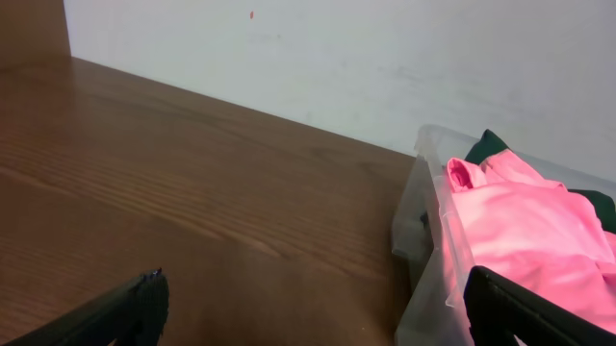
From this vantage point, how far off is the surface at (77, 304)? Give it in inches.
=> 9.2 inches
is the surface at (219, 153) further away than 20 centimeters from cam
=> yes
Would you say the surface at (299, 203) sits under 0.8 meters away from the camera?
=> yes
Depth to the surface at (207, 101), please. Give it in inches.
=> 23.6 inches
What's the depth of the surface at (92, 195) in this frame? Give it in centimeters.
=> 32.8 centimeters
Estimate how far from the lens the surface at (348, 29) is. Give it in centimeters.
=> 53.0 centimeters
